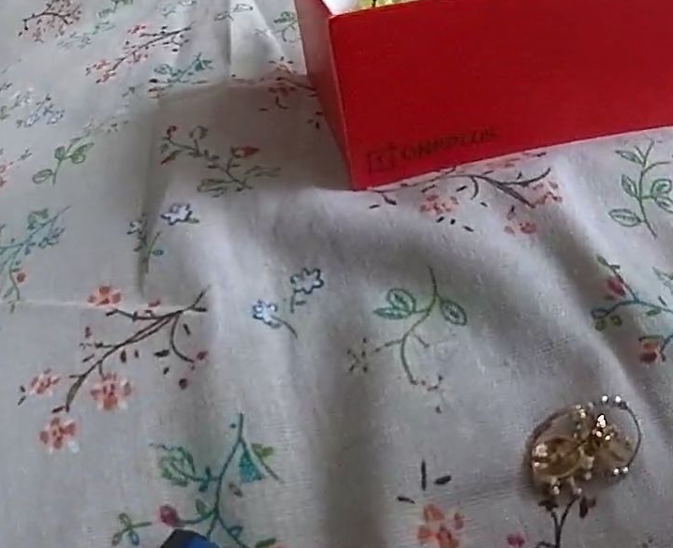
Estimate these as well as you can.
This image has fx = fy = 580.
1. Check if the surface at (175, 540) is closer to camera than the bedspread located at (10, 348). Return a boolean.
true
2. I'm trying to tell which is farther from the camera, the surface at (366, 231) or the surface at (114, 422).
Farther: the surface at (366, 231)
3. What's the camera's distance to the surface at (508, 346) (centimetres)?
It's 12.8 cm away.
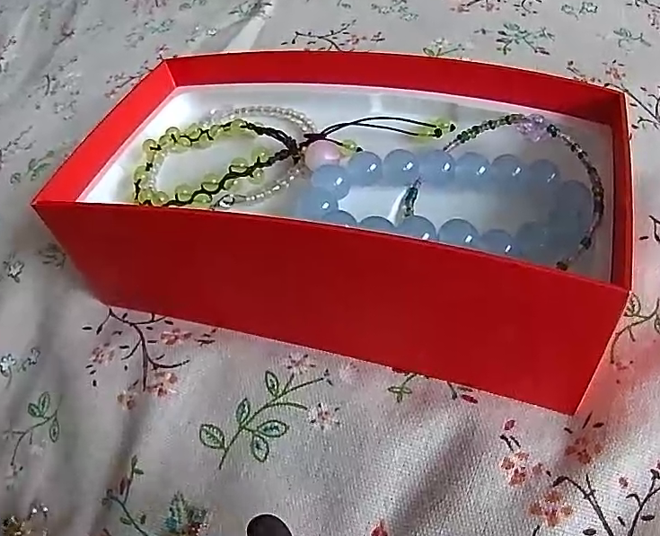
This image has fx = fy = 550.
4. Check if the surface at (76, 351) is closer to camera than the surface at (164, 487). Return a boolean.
false
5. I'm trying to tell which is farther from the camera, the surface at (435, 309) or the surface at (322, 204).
Farther: the surface at (322, 204)
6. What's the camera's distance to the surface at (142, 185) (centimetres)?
It's 18.4 cm away.
